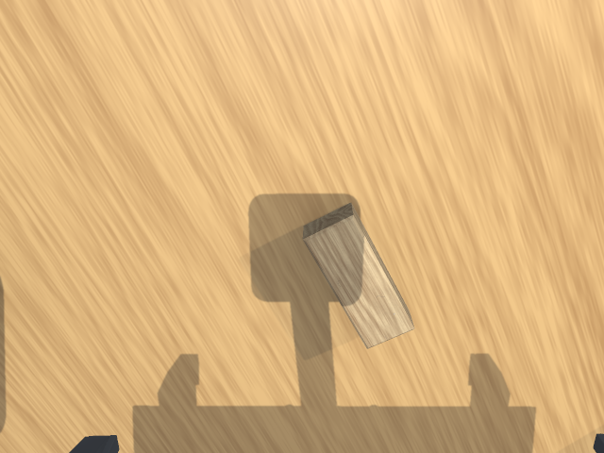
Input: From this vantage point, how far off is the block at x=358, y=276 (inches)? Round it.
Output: Approximately 7 in.
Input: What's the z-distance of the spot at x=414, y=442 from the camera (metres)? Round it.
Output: Around 0.23 m.
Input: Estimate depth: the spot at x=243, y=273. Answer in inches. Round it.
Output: Looks like 8 in.
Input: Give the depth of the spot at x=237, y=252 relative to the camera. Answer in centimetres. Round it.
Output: The camera is 20 cm from the spot at x=237, y=252.
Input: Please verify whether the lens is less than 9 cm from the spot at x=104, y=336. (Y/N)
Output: N
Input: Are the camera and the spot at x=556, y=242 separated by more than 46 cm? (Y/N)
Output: N
